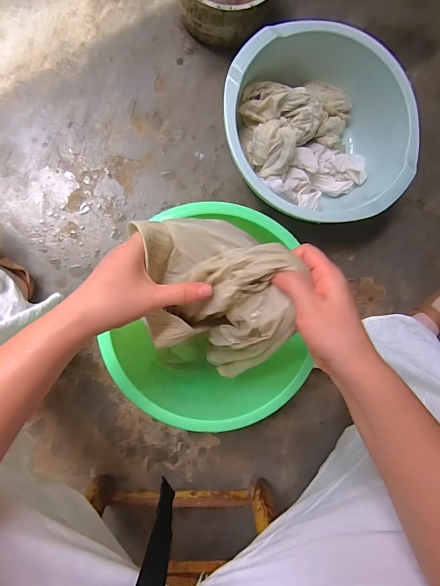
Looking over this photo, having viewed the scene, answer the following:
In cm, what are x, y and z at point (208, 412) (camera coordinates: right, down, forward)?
(-1.6, 16.9, 51.0)

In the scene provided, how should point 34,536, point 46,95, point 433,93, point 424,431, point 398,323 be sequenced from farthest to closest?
point 433,93, point 46,95, point 398,323, point 34,536, point 424,431

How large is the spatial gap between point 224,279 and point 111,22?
28.13 inches

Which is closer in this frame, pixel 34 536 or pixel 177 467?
pixel 34 536

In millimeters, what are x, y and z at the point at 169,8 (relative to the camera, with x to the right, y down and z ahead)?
(-106, -594, 752)

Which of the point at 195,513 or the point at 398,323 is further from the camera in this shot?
the point at 195,513

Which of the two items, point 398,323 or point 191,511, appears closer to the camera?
point 398,323

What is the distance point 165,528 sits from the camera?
0.427 m

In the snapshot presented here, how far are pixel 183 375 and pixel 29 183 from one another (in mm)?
501

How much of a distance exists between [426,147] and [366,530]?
0.790 m

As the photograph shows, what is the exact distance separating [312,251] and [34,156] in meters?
0.648

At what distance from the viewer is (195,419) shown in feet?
1.599

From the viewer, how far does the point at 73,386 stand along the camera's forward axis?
0.738m

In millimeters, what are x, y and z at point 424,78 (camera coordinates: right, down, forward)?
(462, -487, 814)

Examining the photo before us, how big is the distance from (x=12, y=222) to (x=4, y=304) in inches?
8.49

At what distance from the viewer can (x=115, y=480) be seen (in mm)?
750

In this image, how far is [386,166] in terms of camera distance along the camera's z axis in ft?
2.318

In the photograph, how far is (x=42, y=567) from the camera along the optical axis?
32.1 cm

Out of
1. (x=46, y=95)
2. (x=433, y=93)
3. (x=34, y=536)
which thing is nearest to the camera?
(x=34, y=536)

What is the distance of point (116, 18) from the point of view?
745 millimetres

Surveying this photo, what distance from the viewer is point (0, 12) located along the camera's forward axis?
0.720 m

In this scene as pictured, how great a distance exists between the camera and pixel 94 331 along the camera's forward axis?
0.310 metres

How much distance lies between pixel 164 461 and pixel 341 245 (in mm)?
604
